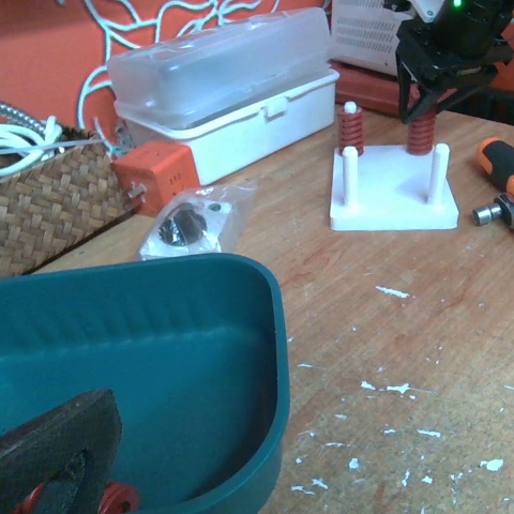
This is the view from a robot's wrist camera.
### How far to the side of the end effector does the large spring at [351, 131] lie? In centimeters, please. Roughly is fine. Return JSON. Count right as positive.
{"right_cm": 4}

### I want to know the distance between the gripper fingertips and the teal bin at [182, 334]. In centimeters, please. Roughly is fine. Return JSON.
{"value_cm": 23}

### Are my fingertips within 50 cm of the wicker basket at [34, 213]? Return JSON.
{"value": true}

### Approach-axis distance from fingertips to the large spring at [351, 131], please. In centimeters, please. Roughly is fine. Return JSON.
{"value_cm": 42}

